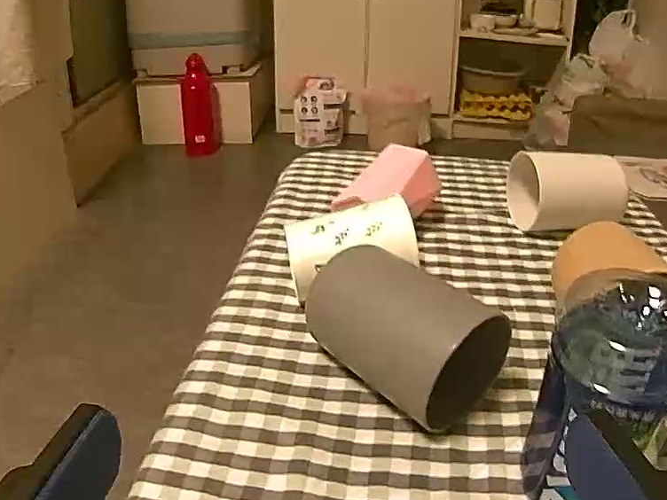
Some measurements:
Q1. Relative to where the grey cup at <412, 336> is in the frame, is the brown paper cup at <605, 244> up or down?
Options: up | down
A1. up

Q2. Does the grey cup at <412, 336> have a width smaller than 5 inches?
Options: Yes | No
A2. Yes

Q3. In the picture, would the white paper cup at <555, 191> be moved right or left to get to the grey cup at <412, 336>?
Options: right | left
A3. left

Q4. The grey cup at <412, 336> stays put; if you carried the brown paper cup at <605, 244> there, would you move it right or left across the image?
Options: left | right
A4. left

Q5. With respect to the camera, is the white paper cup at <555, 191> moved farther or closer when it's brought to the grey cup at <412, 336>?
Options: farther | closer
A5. closer

